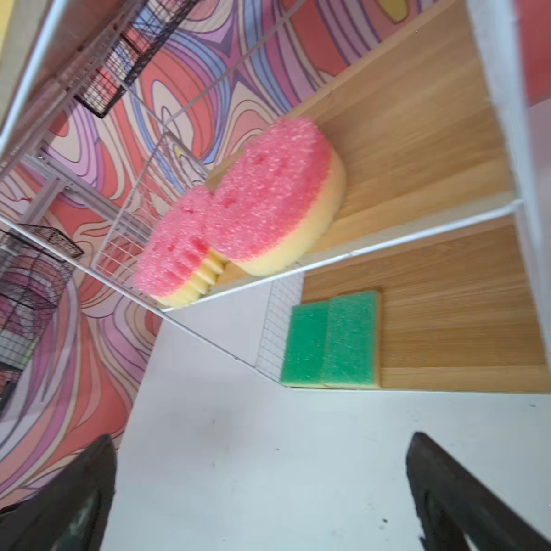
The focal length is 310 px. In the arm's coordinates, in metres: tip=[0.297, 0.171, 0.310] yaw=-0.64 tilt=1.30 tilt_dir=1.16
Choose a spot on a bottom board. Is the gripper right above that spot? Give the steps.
Bottom board: at (459, 316)
Where the gripper would land: (480, 540)
Error right in the picture: about 0.062 m (measured parallel to the ground, though from here the point appears left of the landing spot)
Error up in the picture: about 0.180 m
Picture right, in the arm's axes = (cos(yaw), sin(yaw)) = (cos(-0.64), sin(-0.64)) = (0.802, -0.597)
Picture up, in the arm's axes = (-sin(yaw), cos(yaw)) = (0.597, 0.802)
Move = error right * picture right + error up * picture up = 0.062 * (0.802, -0.597) + 0.180 * (0.597, 0.802) = (0.157, 0.107) m
Target = tip + move = (0.297, 0.171) + (0.157, 0.107) = (0.454, 0.278) m
Length of the move = sqrt(0.157^2 + 0.107^2) = 0.190 m
Lined up (within 0.02 m)? 0.190 >= 0.02, so no
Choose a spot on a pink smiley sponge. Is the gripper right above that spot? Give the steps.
Pink smiley sponge: at (278, 196)
Where the gripper would land: (480, 540)
Error right in the picture: about 0.010 m (measured parallel to the ground, though from here the point appears left of the landing spot)
Error up in the picture: about 0.126 m
Picture right, in the arm's axes = (cos(yaw), sin(yaw)) = (cos(-0.64), sin(-0.64)) = (0.802, -0.597)
Picture up, in the arm's axes = (-sin(yaw), cos(yaw)) = (0.597, 0.802)
Move = error right * picture right + error up * picture up = 0.010 * (0.802, -0.597) + 0.126 * (0.597, 0.802) = (0.083, 0.095) m
Target = tip + move = (0.297, 0.171) + (0.083, 0.095) = (0.380, 0.266) m
Length of the move = sqrt(0.083^2 + 0.095^2) = 0.126 m
Lined up (within 0.02 m)? 0.126 >= 0.02, so no
